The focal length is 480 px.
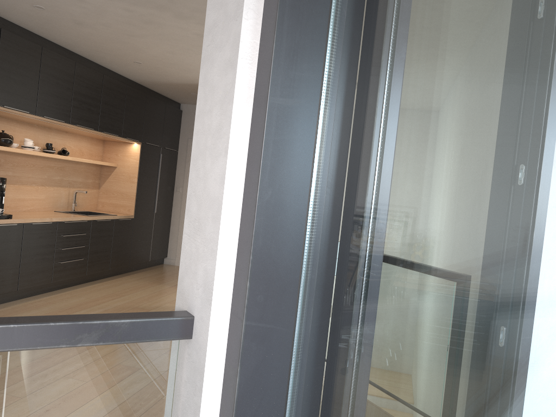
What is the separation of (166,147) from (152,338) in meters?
6.94

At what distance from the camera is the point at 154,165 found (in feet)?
24.0

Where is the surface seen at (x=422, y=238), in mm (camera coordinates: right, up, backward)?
(222, -45, -737)

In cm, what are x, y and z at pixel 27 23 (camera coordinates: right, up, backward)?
(-232, 172, -446)

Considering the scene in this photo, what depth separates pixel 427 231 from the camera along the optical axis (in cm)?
73

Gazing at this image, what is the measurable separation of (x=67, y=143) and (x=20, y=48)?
1835 mm

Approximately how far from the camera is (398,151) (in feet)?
2.60

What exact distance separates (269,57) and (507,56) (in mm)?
443

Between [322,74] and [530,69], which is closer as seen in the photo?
[530,69]

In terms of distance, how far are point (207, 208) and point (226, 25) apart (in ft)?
1.27

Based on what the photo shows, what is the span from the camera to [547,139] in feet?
1.92

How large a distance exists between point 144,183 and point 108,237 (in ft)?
3.54

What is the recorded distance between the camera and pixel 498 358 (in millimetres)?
617

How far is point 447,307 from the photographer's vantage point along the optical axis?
2.26 feet

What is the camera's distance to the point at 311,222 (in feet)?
3.23

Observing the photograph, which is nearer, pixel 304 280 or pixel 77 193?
pixel 304 280

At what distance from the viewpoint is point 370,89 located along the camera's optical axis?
34.1 inches

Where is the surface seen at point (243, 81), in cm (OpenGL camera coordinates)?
(-7, 25, -96)

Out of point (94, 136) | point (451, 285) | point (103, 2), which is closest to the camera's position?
point (451, 285)

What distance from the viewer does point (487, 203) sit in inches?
25.5

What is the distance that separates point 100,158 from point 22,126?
154 cm

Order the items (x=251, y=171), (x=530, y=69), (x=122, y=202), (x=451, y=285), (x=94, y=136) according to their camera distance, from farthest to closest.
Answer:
(x=122, y=202) → (x=94, y=136) → (x=251, y=171) → (x=451, y=285) → (x=530, y=69)

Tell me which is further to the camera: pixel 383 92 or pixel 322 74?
pixel 322 74
